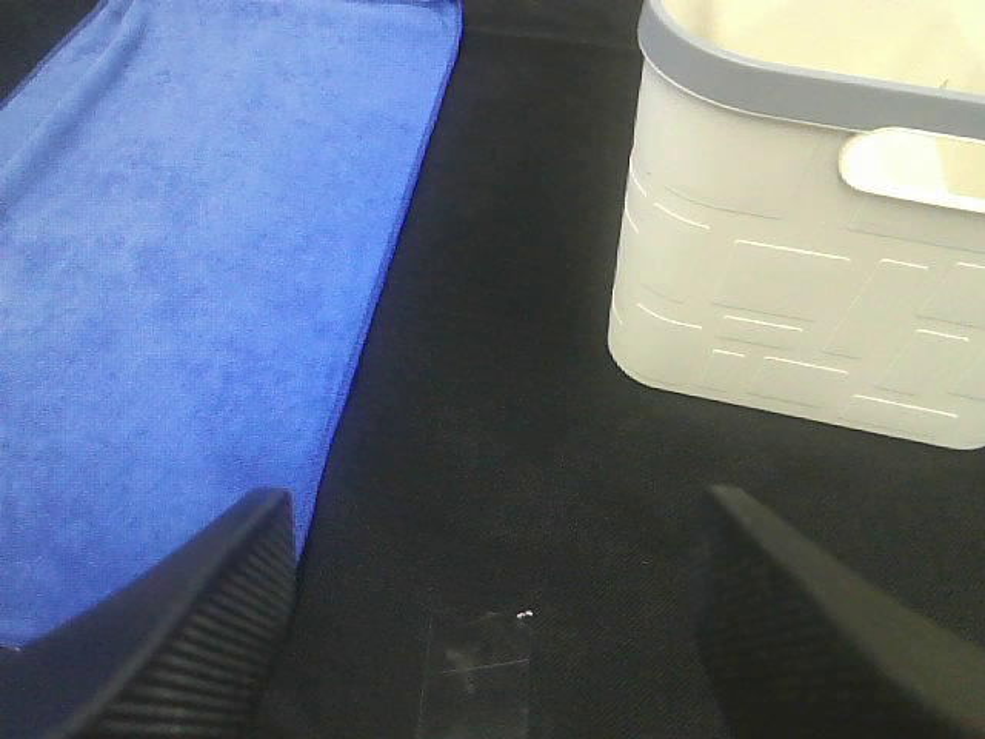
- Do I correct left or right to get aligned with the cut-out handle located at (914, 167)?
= right
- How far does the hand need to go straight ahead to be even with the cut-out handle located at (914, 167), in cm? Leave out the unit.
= 17.3
